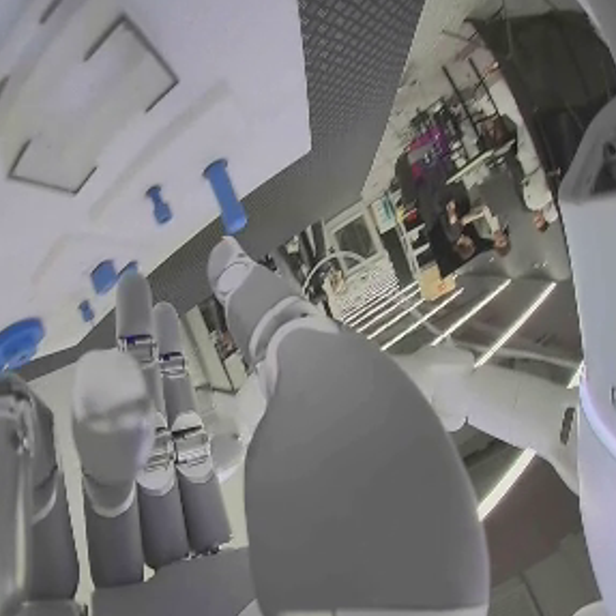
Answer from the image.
> Check whether the distance from the camera to the spot at (157, 254) exceeds 50 cm.
No.
> Calculate the distance from the spot at (157, 254) to the spot at (7, 260). A rough figure will do.
17 cm.
> Distance of the spot at (7, 260) from the lens? A rough figure will do.
12 cm.
> What's the distance to the spot at (438, 159) from the camera position? A rough figure will do.
232 cm.
